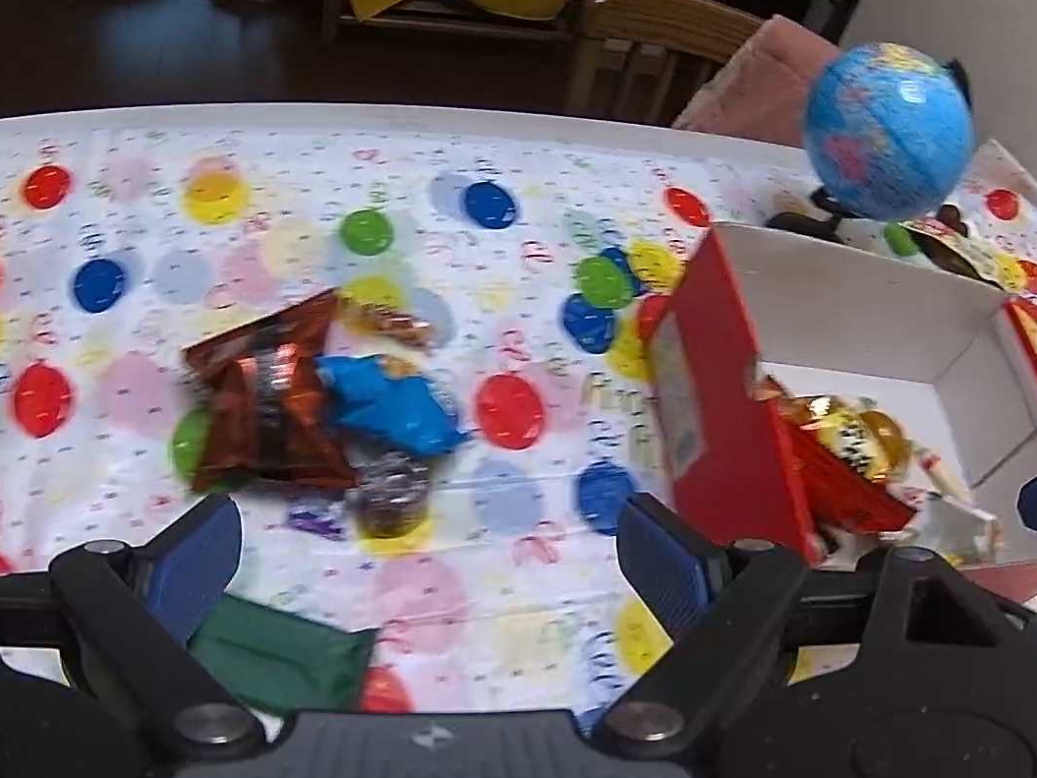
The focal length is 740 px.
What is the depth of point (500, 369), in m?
0.425
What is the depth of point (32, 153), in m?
0.477
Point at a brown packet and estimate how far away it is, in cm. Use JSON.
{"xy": [266, 403], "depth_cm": 32.6}
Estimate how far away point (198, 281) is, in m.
0.429
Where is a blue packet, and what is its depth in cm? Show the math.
Position in the image: (389, 403)
Endpoints: (320, 381), (460, 429)
Size in the image = sqrt((460 - 320)**2 + (429 - 381)**2) = 148 px
Actual size ~ 7.1 cm
Distance from the camera = focal length * actual size / size in the image = 740 * 7.1 / 148 = 35.5 cm
